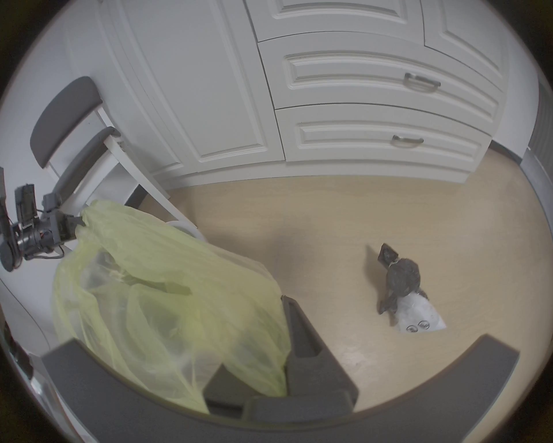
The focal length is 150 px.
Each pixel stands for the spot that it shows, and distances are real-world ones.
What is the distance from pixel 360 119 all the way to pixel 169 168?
795 millimetres

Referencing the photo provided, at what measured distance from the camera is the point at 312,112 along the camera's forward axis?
340mm

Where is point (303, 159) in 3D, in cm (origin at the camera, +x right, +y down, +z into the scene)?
(9.3, -21.2, 48.2)

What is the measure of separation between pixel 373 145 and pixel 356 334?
1.689ft

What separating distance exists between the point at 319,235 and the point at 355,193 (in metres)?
0.20

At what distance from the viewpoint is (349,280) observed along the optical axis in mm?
326

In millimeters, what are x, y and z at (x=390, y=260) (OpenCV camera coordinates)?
(239, 80, 259)

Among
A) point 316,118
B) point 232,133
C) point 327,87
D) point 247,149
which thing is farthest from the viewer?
point 247,149

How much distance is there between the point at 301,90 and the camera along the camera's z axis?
0.29 m

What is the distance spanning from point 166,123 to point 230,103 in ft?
0.90

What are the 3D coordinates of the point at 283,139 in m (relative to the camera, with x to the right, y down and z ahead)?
(0.023, -0.257, 0.430)

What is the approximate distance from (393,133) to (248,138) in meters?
0.45

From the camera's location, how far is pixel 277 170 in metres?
0.56

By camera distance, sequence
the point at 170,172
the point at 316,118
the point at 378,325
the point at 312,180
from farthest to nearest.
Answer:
1. the point at 170,172
2. the point at 312,180
3. the point at 316,118
4. the point at 378,325

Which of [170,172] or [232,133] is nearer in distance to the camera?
[232,133]

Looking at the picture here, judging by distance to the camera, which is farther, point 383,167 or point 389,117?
point 383,167

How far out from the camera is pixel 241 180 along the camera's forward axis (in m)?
0.63

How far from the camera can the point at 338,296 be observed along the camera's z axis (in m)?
0.31

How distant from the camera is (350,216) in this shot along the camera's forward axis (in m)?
0.42

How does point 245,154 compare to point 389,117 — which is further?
point 245,154

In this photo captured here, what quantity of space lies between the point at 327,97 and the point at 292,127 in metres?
0.13

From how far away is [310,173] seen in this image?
21.28 inches

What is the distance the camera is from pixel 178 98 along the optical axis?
32.7 cm
